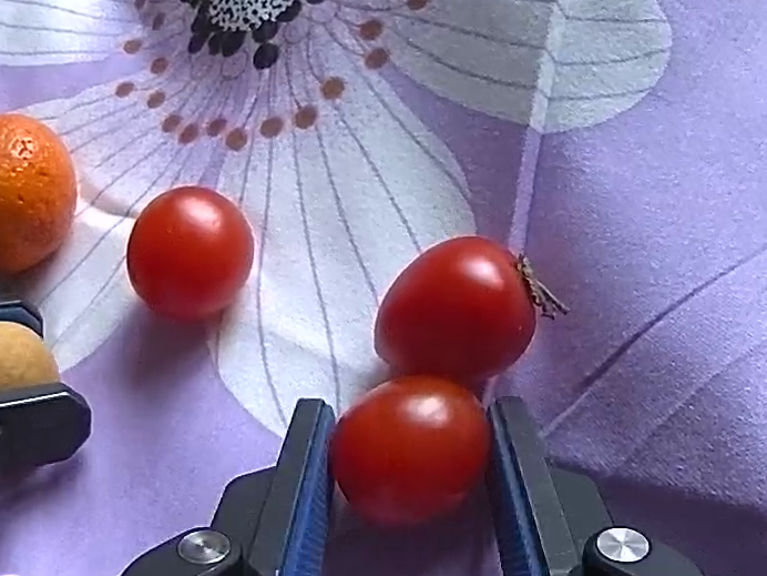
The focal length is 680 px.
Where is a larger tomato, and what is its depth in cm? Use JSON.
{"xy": [454, 309], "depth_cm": 12.0}
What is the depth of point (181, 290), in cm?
13.7
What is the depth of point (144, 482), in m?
0.130
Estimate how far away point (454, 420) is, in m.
0.109
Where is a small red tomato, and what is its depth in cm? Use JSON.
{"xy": [410, 450], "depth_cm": 10.6}
